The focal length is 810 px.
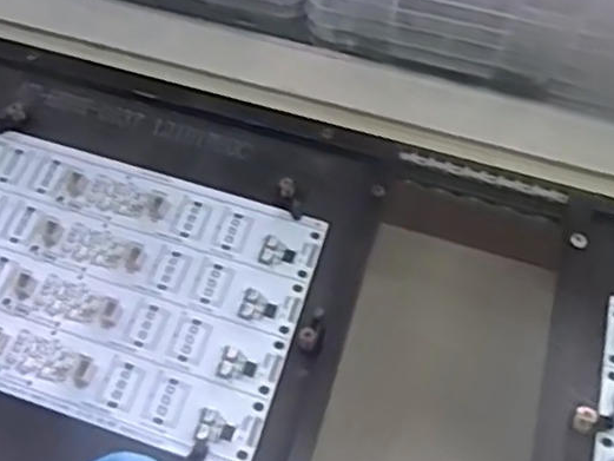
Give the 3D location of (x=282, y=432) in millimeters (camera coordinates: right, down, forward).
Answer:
(-12, 90, 387)

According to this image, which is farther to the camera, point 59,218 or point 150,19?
point 150,19

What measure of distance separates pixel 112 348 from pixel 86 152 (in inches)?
4.36

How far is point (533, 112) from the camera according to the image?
44.1cm

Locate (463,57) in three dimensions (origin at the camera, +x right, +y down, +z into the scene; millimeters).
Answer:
(84, -94, 432)

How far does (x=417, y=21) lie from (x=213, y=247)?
0.159 m

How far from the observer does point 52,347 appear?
0.400 meters

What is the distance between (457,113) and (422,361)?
0.149 meters

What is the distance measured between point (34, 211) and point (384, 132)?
0.194 meters

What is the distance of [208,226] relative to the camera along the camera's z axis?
42.6cm

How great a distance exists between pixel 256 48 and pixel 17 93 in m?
0.141

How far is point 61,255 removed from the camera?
417mm

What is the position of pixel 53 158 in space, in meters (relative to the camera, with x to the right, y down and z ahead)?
(-0.140, -0.040, 0.440)

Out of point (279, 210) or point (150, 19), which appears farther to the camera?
point (150, 19)

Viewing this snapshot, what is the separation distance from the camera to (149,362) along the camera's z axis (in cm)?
39.8

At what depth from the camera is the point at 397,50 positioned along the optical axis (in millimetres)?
441

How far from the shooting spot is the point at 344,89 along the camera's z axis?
1.459 feet

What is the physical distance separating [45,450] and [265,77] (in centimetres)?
22.5

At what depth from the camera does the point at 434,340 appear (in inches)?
19.84

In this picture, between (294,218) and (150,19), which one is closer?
(294,218)

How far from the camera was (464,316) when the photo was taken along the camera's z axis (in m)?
0.517
